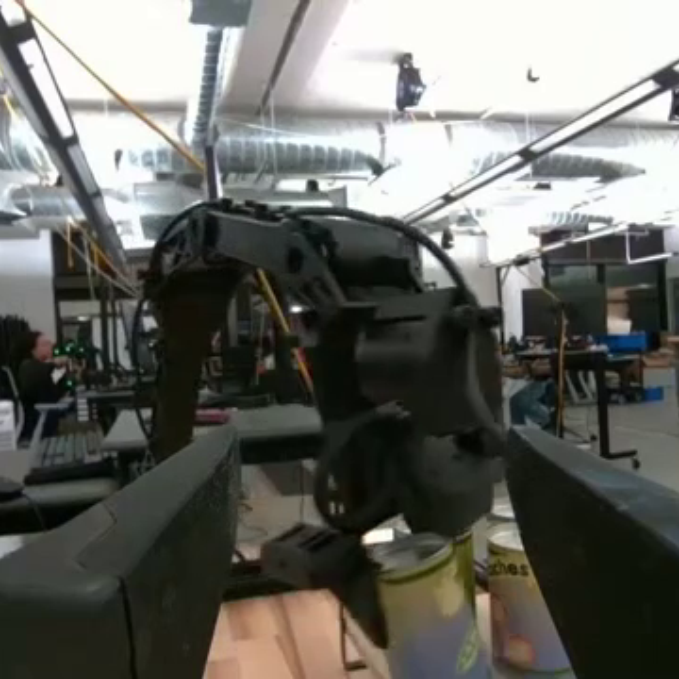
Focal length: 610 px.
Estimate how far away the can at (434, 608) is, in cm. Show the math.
Actual size ≈ 5.1 cm
Opposite edges: (386, 615), (466, 604)
Size in the image = √((466 − 386)² + (615 − 604)²) = 81 px
Depth = focal length × actual size ÷ size in the image = 610 × 5.1 ÷ 81 = 38.4 cm
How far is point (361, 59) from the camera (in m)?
3.835
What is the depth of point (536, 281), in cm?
512.8
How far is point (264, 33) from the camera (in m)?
3.487
